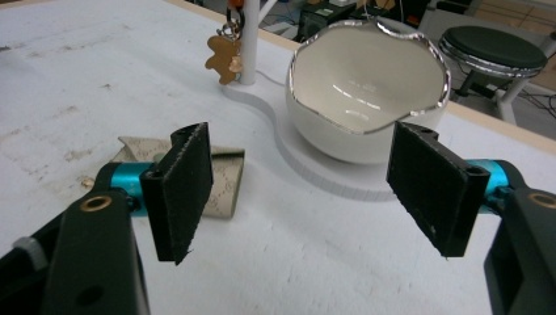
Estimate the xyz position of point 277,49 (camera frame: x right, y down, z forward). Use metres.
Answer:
(0.000, -0.170, 0.448)

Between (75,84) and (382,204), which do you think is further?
(75,84)

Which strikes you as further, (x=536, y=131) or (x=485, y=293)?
(x=536, y=131)

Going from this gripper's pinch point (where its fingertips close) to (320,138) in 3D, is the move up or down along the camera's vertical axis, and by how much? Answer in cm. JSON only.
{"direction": "up", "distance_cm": 2.2}

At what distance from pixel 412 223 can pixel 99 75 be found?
385mm

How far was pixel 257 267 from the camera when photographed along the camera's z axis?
200mm

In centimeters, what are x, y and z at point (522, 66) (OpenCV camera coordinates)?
(76.2, -28.2, 88.1)

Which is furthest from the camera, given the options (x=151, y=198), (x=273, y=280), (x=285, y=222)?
(x=285, y=222)

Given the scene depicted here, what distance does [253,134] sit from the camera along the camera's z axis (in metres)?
0.298

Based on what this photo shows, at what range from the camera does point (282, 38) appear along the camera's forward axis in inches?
18.98

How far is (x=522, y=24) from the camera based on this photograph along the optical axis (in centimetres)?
152.2

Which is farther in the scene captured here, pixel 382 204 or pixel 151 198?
pixel 382 204

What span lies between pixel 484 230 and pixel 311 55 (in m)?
0.217

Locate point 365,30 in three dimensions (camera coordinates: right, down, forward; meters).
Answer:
(0.080, -0.115, 0.258)

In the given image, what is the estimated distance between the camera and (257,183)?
255 millimetres

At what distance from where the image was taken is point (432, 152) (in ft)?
0.284

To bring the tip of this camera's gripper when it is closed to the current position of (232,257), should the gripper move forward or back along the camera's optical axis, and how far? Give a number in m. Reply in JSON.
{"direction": "forward", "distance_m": 0.090}

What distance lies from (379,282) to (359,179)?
0.086 metres

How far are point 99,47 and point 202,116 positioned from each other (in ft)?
0.723

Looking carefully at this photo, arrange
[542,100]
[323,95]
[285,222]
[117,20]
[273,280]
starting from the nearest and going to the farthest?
1. [273,280]
2. [285,222]
3. [323,95]
4. [117,20]
5. [542,100]

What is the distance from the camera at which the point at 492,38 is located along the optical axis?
0.997 m

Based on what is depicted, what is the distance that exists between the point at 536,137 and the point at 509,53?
2.384ft

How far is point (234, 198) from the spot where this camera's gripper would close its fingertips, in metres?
0.117

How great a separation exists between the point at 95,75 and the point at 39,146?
0.129 m

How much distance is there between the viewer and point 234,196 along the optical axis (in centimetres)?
21.7

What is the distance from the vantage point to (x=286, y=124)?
0.295 metres

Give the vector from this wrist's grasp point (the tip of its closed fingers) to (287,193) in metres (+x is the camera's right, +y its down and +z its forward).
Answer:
(0.000, 0.025, 0.137)
